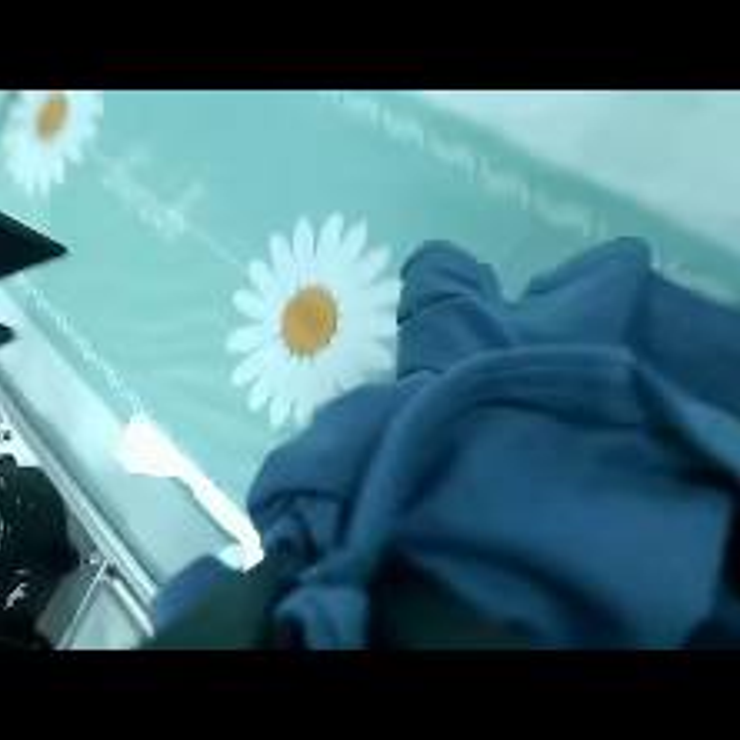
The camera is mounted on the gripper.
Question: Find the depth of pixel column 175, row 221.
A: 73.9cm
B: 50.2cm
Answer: B

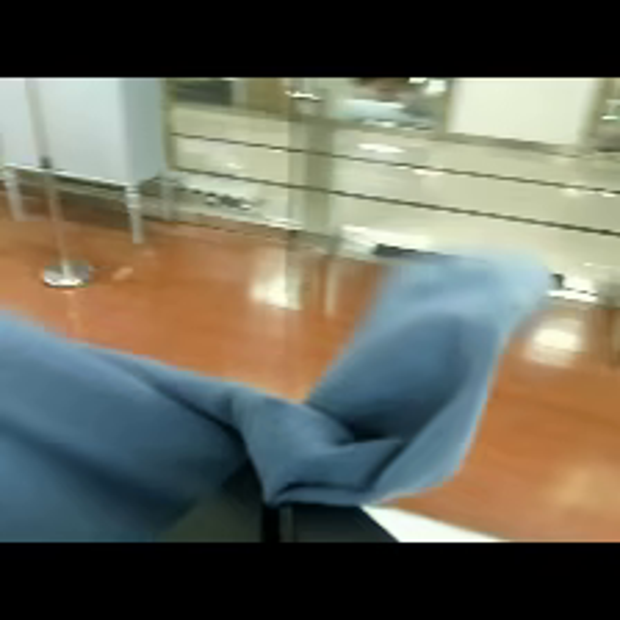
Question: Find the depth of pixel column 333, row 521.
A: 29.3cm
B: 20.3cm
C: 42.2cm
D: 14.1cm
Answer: D

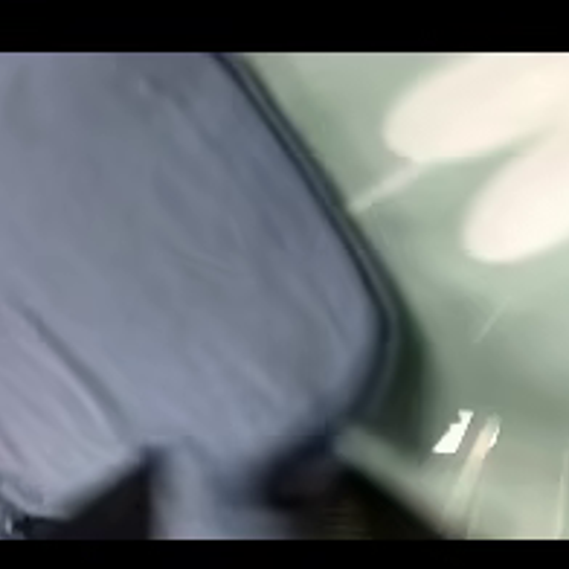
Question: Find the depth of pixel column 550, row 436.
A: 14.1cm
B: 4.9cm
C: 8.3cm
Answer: A

